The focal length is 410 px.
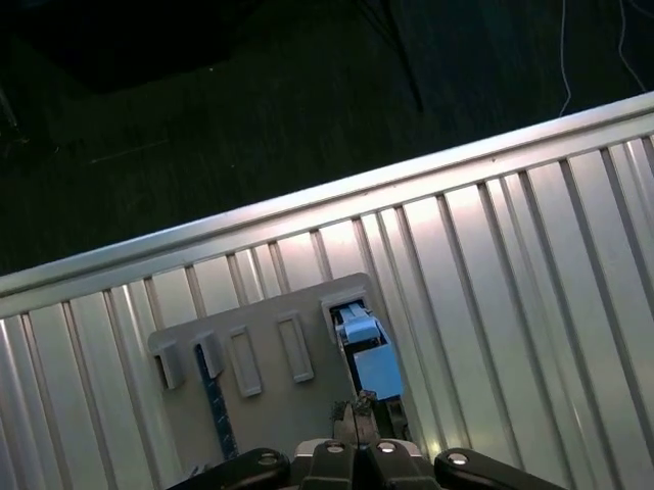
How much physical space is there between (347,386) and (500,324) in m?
0.148

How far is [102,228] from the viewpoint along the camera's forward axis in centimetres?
118.2

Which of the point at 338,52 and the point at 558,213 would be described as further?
the point at 338,52

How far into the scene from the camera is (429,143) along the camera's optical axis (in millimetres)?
1187

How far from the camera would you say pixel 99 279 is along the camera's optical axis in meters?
0.367

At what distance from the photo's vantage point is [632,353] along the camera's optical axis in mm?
361

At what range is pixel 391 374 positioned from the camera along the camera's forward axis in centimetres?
20.8

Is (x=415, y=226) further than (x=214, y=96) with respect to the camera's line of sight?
No

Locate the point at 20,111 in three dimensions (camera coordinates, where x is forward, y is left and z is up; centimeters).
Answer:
(118.7, 90.4, 41.3)

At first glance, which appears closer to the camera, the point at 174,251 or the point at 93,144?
the point at 174,251

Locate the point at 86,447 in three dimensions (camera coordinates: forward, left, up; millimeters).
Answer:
(361, 216, -178)

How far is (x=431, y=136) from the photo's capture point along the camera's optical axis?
1.188 metres

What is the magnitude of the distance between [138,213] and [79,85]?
42.5cm

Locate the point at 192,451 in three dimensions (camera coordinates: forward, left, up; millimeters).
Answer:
(352, 116, -176)

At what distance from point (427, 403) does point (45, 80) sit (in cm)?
139.5

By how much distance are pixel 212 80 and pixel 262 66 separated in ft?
0.503

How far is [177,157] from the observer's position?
3.886 feet

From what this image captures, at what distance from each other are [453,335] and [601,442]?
0.164 m

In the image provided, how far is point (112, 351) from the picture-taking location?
364 mm

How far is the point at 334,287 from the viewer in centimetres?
35.9

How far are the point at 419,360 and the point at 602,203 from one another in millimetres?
221
